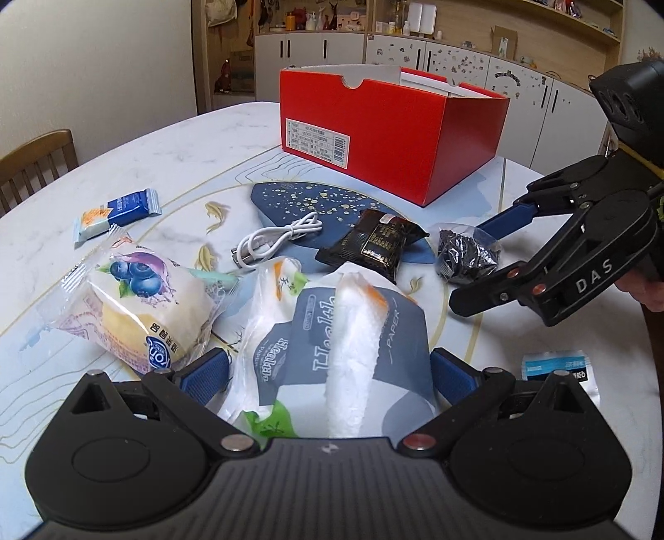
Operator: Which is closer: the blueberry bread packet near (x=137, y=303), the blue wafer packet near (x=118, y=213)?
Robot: The blueberry bread packet
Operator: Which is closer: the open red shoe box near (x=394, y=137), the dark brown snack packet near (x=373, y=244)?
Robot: The dark brown snack packet
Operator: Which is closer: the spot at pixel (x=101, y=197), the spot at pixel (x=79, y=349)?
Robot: The spot at pixel (x=79, y=349)
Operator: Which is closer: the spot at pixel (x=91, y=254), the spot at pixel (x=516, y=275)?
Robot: The spot at pixel (x=516, y=275)
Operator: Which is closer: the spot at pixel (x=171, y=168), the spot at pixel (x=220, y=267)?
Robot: The spot at pixel (x=220, y=267)
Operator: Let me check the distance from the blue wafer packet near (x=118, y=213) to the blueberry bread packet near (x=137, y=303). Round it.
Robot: Around 17 centimetres
